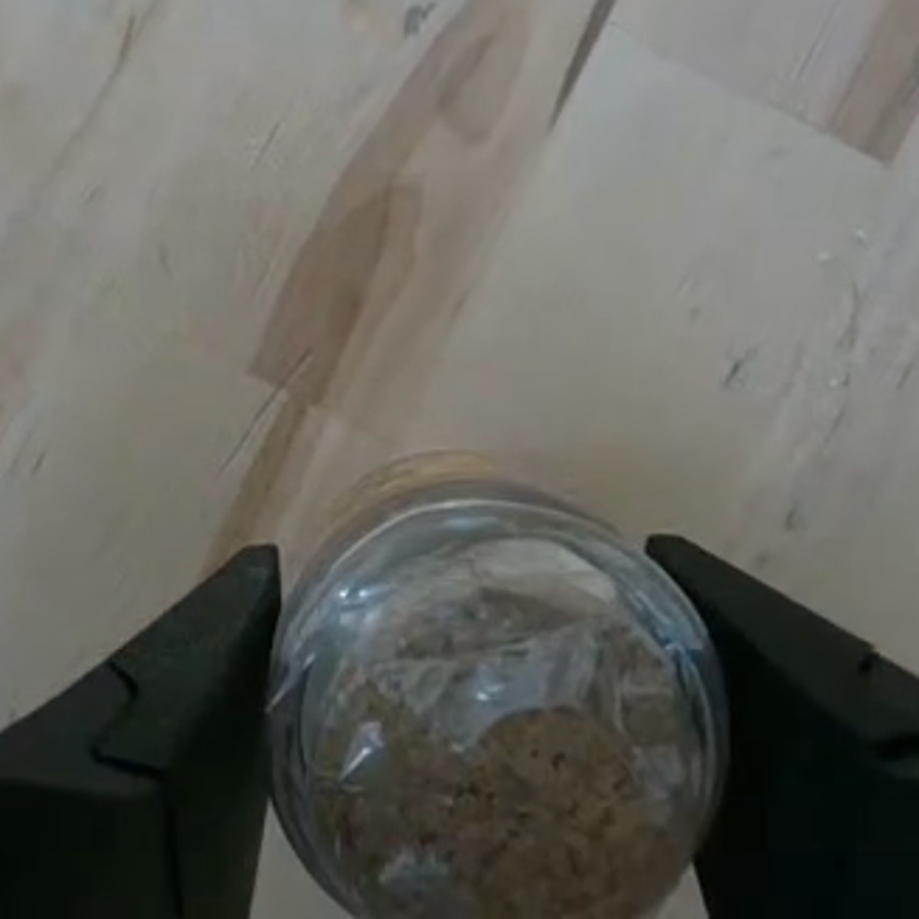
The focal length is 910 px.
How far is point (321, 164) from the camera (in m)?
0.123
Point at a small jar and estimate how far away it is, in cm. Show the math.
Position in the image: (496, 695)
Opposite edges: (271, 685), (720, 685)
Size in the image = 720 - 271 = 449 px
Actual size ≈ 3.7 cm
Depth = focal length * actual size / size in the image = 910 * 3.7 / 449 = 7.5 cm
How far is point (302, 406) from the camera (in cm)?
12.5
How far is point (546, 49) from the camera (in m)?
0.122
